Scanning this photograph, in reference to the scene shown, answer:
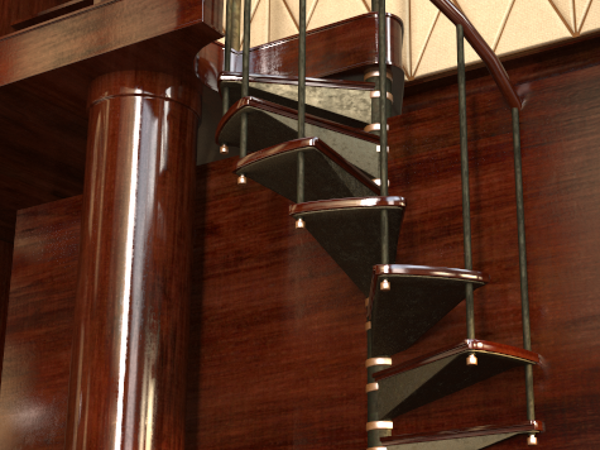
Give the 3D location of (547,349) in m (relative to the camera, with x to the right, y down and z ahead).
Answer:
(0.60, 0.30, 2.68)

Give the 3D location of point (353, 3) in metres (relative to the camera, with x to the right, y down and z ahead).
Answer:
(0.19, -0.80, 4.09)

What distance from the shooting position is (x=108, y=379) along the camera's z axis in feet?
9.69

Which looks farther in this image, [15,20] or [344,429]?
[15,20]

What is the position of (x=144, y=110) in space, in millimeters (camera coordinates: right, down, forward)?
(-428, -317, 3204)

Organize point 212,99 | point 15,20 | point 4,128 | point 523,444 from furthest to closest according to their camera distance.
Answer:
point 15,20
point 4,128
point 212,99
point 523,444

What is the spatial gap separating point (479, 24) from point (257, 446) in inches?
63.5

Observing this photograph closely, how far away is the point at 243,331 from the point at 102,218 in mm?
502

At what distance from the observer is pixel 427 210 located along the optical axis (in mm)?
2992

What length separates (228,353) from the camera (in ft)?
10.6

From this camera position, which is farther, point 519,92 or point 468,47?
point 468,47

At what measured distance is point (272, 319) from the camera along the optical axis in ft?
10.4

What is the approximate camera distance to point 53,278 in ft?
12.2

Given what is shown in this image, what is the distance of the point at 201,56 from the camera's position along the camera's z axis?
10.9ft

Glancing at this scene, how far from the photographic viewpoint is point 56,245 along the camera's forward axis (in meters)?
3.77

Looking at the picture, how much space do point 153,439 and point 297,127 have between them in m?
0.89

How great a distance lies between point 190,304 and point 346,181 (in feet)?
2.02

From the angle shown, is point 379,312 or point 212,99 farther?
point 212,99

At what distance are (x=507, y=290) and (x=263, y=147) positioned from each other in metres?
0.79

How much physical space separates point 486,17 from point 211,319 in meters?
1.38

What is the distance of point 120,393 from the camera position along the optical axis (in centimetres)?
294

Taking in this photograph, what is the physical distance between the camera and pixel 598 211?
2.71 m

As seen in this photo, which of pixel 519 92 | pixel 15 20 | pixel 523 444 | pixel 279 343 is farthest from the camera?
pixel 15 20
